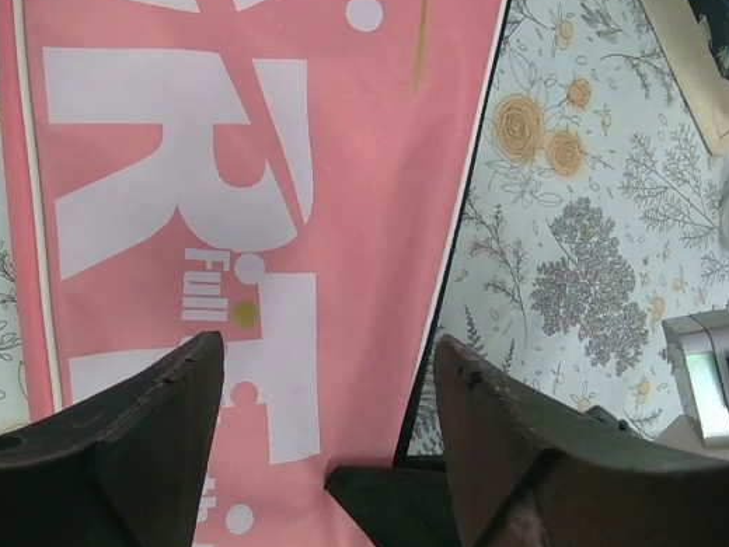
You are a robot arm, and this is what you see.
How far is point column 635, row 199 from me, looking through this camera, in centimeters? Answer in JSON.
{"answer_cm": 38.0}
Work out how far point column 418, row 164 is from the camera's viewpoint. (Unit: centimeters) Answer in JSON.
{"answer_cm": 24.2}
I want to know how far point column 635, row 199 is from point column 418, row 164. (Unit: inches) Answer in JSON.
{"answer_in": 8.3}
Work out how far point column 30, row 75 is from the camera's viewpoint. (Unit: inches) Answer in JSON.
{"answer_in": 7.6}
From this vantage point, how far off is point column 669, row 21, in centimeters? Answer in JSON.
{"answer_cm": 37.1}
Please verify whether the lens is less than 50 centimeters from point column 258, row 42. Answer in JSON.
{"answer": true}
